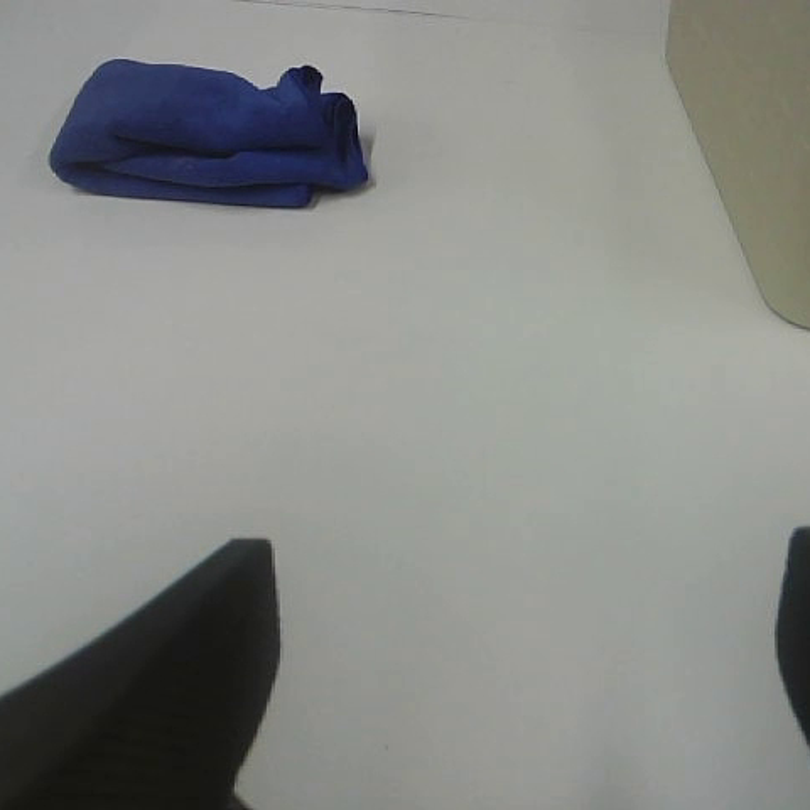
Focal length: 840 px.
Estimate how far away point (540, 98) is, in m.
0.577
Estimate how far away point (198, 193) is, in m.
0.511
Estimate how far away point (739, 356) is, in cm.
44.6
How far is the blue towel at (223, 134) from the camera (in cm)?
48.4
